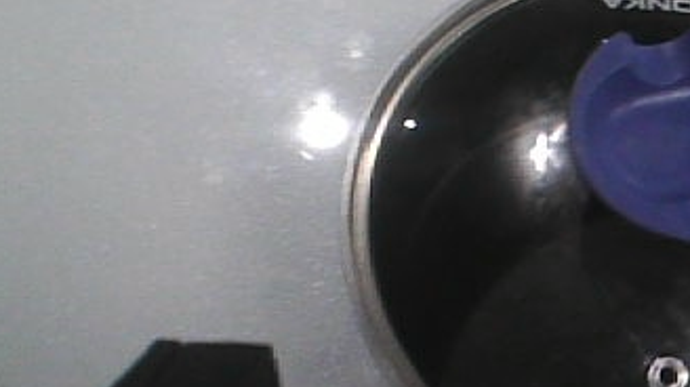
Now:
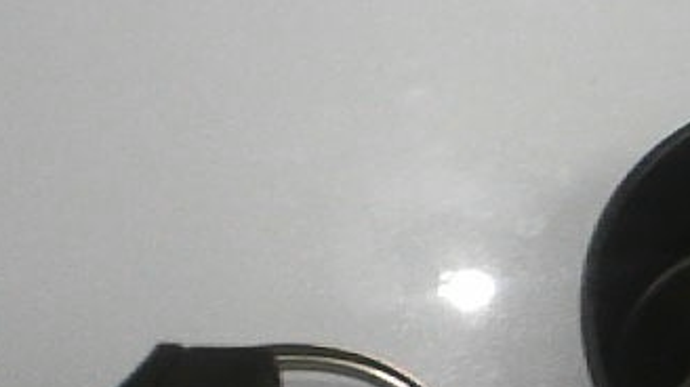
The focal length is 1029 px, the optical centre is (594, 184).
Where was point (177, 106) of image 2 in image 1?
out of view
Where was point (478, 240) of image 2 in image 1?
[255, 119]
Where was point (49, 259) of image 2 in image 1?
out of view
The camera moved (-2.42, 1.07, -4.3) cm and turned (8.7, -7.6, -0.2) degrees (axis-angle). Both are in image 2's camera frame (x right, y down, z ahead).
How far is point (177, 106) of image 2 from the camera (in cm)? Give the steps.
Same point in image 1: out of view, so can't triangulate
Depth by eye ≈ 47.5 cm
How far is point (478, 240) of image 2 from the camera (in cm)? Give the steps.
Same point in image 1: (255, 119)
Lens distortion: small
With the camera's turn undone = (255, 119) rotated by (-8.7, 7.6, 0.2) degrees = (400, 274)
Parallax in x = 400 - 478 = -78 px
Pixels from centre = 400 - 594 = -194 px
Depth = (focal length · move right - pixels from centre · move ahead) / parallax = (1029 · (-2.42) - (-194) · (-4.3)) / (-78) = (-2490.18 - 834.2) / (-78) = -3324.38 / (-78) = 42.6 cm
